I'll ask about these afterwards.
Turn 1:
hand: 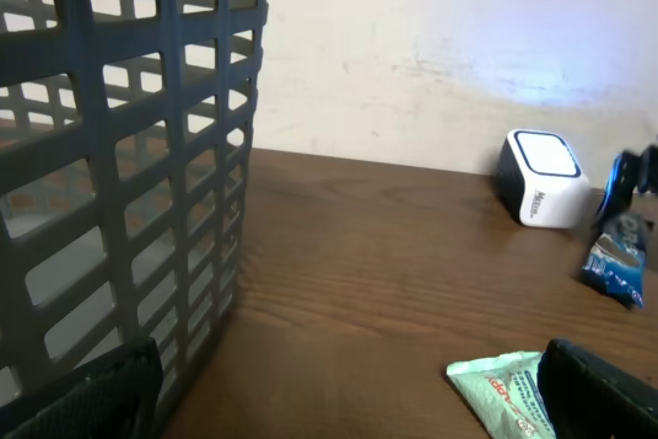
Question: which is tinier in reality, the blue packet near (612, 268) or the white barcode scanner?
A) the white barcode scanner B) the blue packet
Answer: B)

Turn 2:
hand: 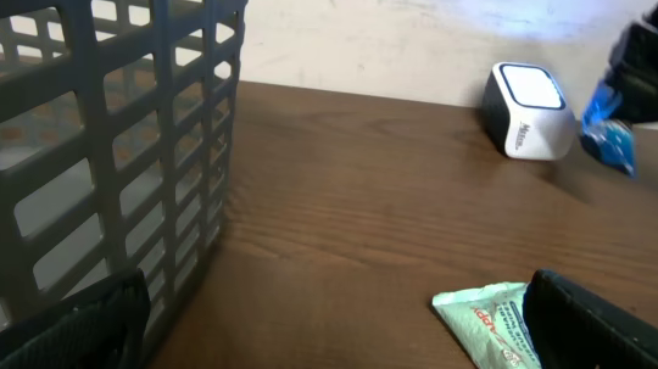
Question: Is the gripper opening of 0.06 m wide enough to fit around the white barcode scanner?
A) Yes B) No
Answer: B)

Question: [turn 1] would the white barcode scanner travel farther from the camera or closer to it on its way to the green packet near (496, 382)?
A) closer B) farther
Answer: A)

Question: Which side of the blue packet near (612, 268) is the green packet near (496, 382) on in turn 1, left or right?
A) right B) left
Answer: B)

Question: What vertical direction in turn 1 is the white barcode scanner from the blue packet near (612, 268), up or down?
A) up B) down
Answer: A)

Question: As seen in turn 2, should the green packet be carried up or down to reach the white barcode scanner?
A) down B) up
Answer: B)

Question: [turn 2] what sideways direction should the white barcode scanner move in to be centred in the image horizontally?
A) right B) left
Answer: B)

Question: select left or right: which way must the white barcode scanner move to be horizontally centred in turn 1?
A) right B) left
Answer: B)

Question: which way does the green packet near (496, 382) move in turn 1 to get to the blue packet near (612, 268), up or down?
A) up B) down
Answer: A)

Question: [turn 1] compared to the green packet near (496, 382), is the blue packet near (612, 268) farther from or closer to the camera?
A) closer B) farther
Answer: B)

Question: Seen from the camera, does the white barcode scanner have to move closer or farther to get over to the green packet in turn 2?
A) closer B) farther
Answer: A)

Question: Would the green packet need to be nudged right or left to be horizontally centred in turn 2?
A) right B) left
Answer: B)

